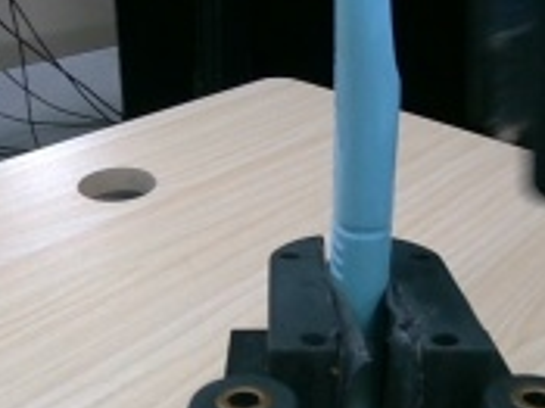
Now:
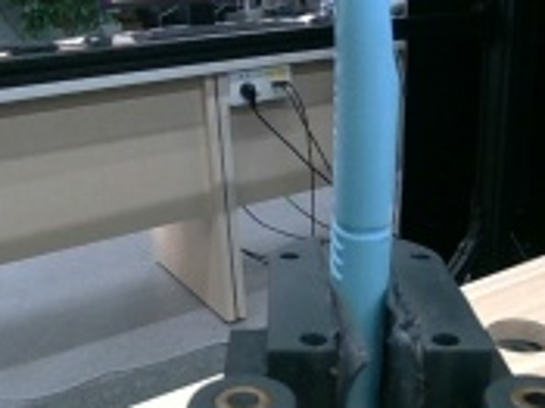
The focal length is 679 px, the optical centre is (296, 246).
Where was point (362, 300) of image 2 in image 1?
moved
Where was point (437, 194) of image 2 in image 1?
[158, 66]
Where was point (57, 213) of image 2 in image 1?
out of view
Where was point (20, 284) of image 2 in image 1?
out of view
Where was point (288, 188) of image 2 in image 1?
out of view
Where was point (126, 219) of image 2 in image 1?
out of view
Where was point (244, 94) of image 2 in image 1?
out of view
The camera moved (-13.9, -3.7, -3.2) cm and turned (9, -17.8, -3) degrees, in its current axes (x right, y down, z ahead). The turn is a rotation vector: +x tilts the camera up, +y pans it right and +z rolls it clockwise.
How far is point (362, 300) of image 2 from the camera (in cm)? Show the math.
Match in image 1: it moved, so can't triangulate
Estimated depth ≈ 9.0 cm
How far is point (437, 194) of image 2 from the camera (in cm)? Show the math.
Match in image 1: (158, 66)
Lens distortion: small
With the camera's turn undone = (158, 66) rotated by (-9, 17.8, 3) degrees = (379, 177)
Parallax in x = 379 - 437 = -58 px
Pixels from centre = 379 - 296 = 83 px
Depth = (focal length × move right - pixels from centre × move ahead) / parallax = (679 × (-13.9) - 83 × (-3.2)) / (-58) = (-9438.1 - (-265.6)) / (-58) = -9172.5 / (-58) = 158.1 cm
